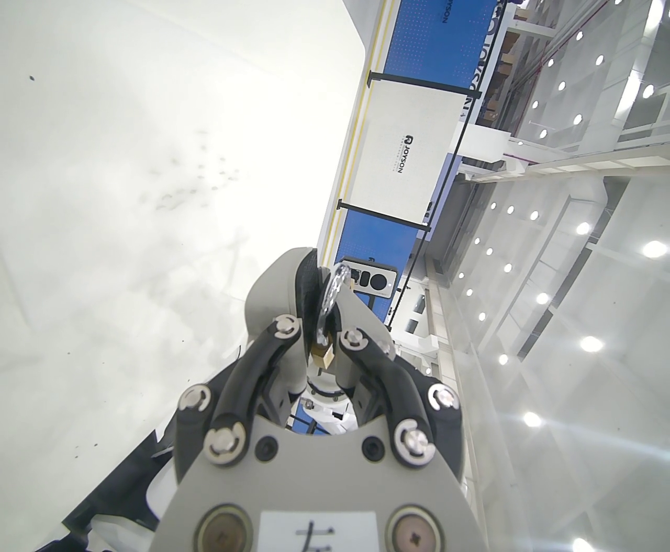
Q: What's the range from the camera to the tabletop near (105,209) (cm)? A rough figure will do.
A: About 17 centimetres from the camera.
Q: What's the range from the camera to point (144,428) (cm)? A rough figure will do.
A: About 30 centimetres from the camera.
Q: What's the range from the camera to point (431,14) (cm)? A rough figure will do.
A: About 229 centimetres from the camera.
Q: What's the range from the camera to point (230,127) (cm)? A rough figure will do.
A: About 25 centimetres from the camera.
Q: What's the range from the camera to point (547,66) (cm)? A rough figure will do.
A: About 452 centimetres from the camera.
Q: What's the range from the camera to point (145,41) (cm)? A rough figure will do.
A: About 15 centimetres from the camera.
